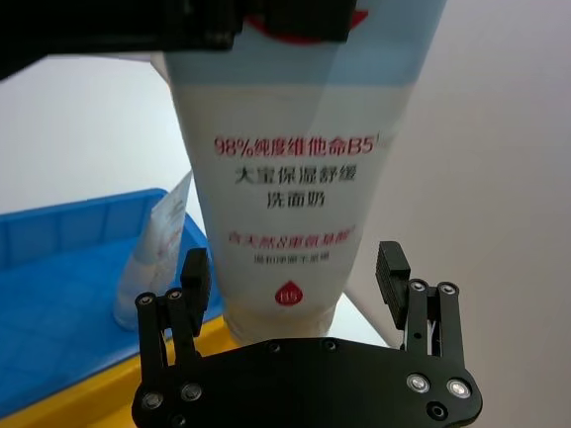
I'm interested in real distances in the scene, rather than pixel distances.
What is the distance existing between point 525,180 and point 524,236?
55 millimetres

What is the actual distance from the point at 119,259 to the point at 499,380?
438 mm

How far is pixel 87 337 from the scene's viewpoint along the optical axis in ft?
1.170

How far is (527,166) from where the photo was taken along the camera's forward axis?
0.374 metres

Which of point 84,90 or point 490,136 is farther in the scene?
point 84,90

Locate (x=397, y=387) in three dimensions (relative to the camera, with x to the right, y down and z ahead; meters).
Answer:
(0.031, 0.049, 0.108)

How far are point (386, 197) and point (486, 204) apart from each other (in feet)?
0.399

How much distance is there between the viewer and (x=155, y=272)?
32.0cm

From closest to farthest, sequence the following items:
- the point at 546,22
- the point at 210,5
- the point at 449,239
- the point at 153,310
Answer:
the point at 210,5 → the point at 153,310 → the point at 546,22 → the point at 449,239

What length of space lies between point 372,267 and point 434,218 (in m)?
0.118

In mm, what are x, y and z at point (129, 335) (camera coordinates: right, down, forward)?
(-152, 118, 372)

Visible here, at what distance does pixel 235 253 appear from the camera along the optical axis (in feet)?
0.431

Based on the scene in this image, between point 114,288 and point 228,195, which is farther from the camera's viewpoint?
point 114,288

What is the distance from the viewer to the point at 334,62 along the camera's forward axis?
0.281ft

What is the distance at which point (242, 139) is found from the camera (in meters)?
0.097

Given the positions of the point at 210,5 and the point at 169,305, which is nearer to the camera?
the point at 210,5

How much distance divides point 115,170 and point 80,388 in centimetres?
34.6

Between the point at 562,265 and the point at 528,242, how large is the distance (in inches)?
1.32

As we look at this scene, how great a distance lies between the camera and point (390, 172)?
0.485 m

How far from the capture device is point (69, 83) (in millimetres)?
644

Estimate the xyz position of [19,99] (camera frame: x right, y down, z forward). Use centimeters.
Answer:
(-39.9, -17.2, 57.2)

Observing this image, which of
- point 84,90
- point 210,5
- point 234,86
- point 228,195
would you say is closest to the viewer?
point 210,5

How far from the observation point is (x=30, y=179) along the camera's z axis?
0.474 meters
